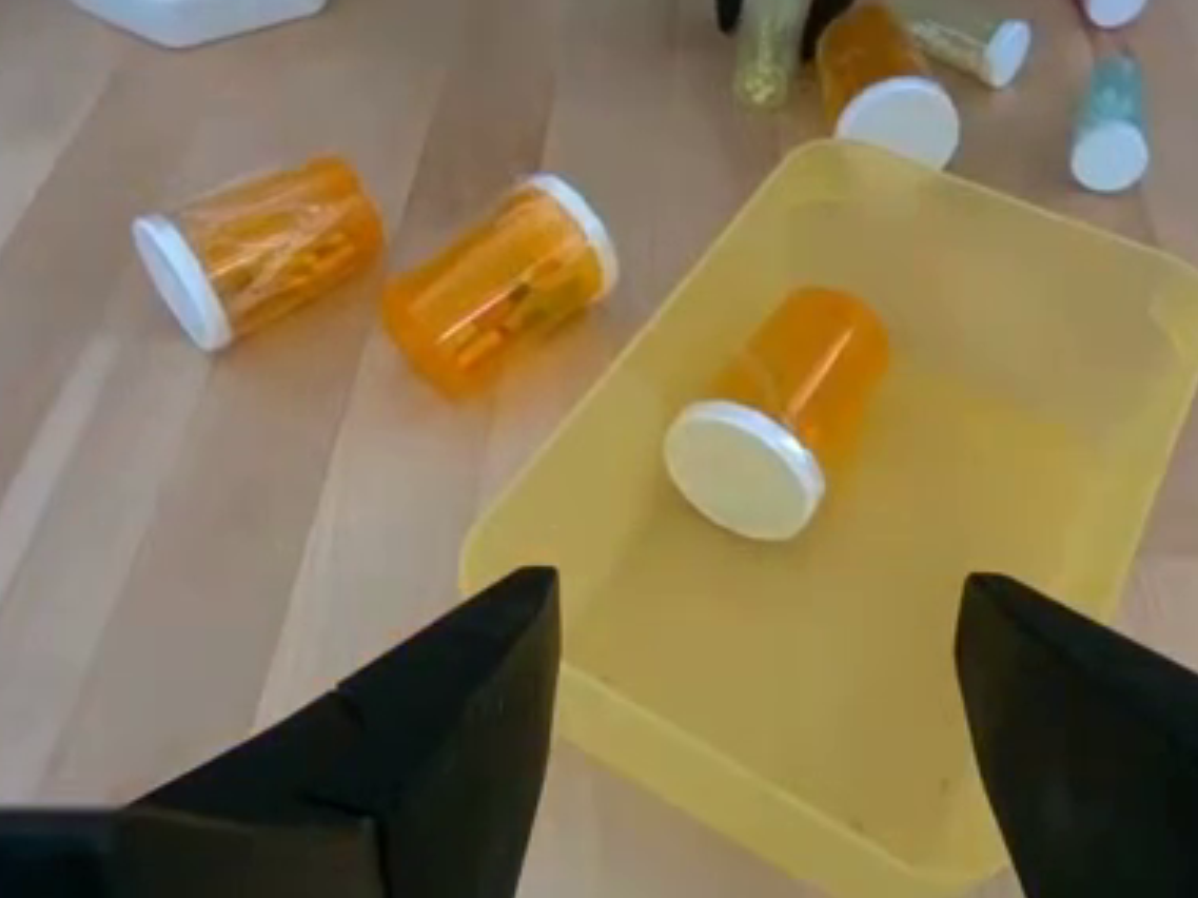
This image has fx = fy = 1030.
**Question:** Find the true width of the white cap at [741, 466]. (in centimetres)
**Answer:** 4.6

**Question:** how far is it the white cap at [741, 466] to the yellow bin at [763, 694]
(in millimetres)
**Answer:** 61

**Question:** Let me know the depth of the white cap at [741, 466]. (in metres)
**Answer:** 0.278

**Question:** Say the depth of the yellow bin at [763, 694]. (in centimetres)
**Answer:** 27.1

